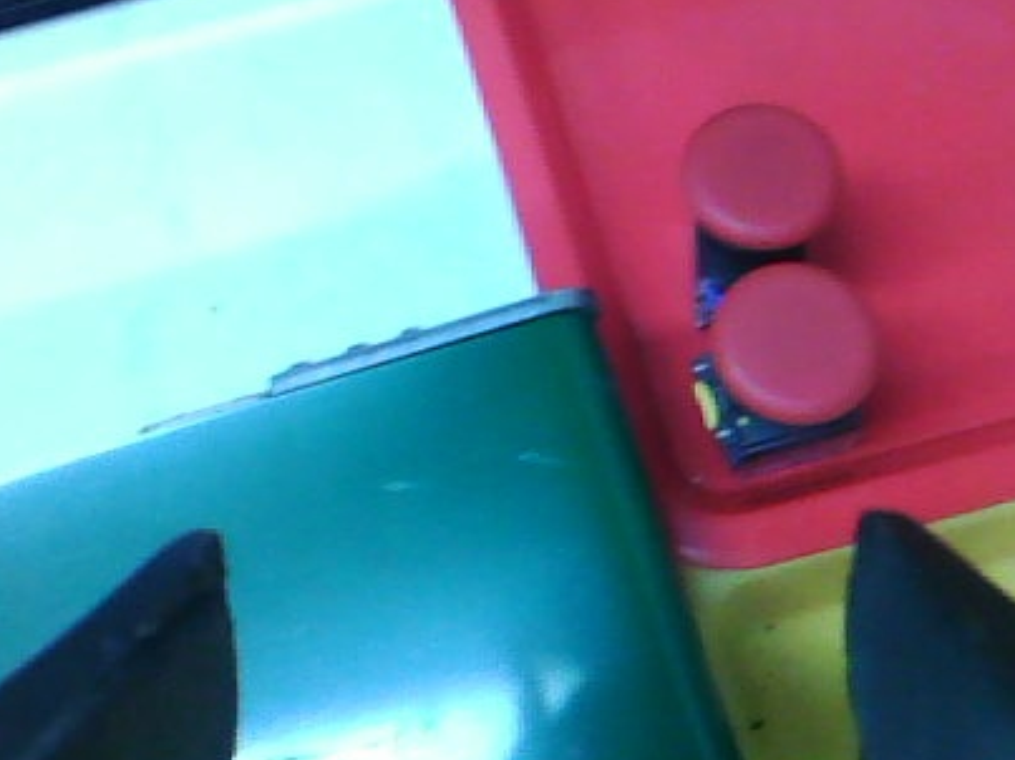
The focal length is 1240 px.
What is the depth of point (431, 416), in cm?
28.6
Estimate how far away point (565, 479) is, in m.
0.279
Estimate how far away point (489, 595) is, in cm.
27.2
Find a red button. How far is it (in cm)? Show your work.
Location: (794, 333)
Opposite edges: (714, 344), (875, 344)
Span in pixels = 875 - 714 = 161 px
Actual span ≈ 3.5 cm
Depth = focal length * actual span / span in pixels = 1240 * 3.5 / 161 = 27.0 cm
